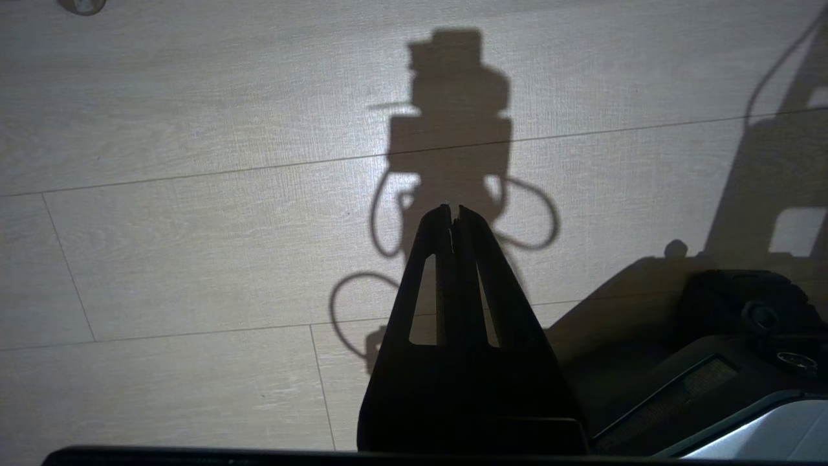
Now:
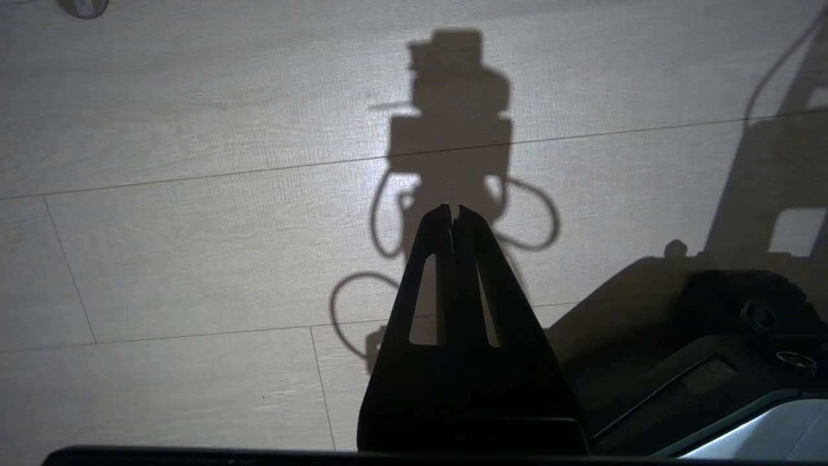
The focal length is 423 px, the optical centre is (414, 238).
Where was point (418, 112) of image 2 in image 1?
[417, 111]
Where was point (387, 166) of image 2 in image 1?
[387, 164]
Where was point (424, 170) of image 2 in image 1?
[423, 168]
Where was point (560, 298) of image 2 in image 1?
[560, 296]
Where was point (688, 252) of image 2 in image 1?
[688, 252]
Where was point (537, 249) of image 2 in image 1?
[537, 247]
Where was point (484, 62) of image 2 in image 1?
[484, 59]
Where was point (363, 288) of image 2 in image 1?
[362, 287]
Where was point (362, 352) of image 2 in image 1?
[361, 351]
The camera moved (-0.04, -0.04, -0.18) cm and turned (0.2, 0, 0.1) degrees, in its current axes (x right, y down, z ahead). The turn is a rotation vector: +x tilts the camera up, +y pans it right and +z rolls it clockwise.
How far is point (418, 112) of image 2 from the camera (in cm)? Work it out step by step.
In image 1: (417, 111)
Lens distortion: small
Without the rotation = (417, 111) rotated by (-0.2, 0, -0.1) degrees = (417, 113)
Disparity in x = 417 - 418 = -1 px, too small to triangulate
Depth: about 45.4 cm
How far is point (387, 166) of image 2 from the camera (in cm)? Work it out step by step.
In image 1: (387, 164)
Lens distortion: small
Without the rotation = (387, 164) rotated by (-0.2, 0, -0.1) degrees = (387, 166)
Disparity in x = 387 - 387 = 0 px, too small to triangulate
Depth: about 47.1 cm
